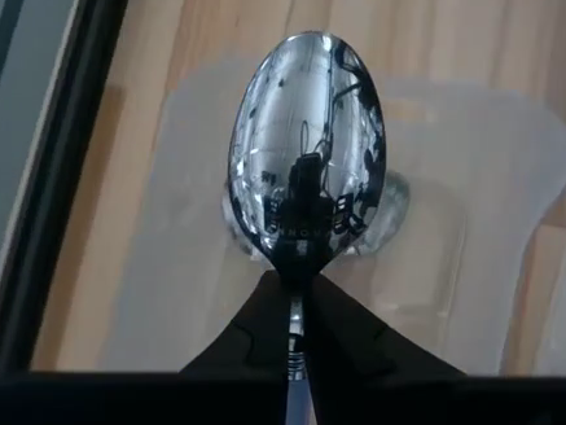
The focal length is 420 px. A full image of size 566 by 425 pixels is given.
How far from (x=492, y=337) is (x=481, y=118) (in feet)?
0.354

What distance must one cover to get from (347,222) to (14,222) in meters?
0.221

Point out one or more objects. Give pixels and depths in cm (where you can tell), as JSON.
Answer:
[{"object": "silver-headed spoon", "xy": [307, 140], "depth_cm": 9.2}, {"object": "clear tub", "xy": [468, 180]}]

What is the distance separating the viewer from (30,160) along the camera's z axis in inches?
9.31

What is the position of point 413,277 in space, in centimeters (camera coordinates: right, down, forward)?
(6.4, 3.2, 20.7)

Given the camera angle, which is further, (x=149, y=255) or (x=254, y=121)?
(x=149, y=255)

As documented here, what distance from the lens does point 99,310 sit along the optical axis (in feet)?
0.744

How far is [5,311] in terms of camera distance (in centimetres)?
22.8

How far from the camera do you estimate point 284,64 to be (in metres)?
0.095

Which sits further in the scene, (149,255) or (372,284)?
(149,255)

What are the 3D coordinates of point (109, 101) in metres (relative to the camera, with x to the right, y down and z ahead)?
(-0.107, -0.068, 0.255)

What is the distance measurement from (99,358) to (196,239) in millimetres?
83

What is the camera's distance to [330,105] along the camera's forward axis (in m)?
0.093

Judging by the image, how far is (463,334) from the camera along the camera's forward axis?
19.8 centimetres

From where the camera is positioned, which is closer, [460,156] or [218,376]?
[218,376]

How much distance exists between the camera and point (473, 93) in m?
0.222

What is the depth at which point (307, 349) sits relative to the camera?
0.093 metres

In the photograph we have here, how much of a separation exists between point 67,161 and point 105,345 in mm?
109
